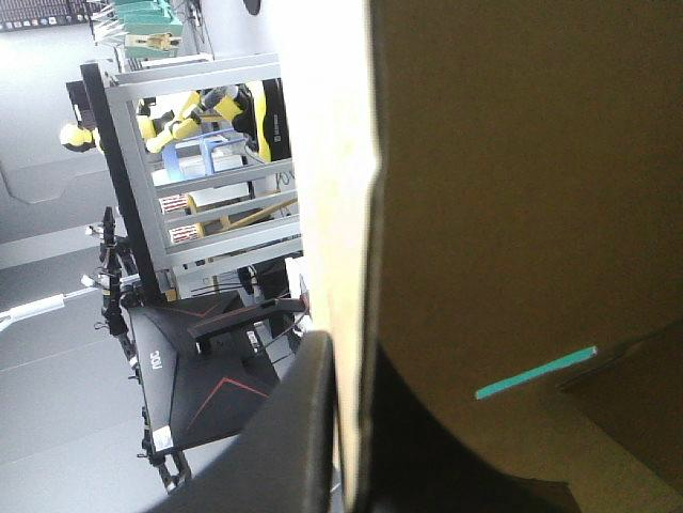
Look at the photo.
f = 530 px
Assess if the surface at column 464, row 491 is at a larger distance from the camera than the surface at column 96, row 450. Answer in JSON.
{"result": false}

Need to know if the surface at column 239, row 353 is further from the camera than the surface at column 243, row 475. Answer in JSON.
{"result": true}

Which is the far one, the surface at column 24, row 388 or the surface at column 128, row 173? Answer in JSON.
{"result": "surface at column 24, row 388"}

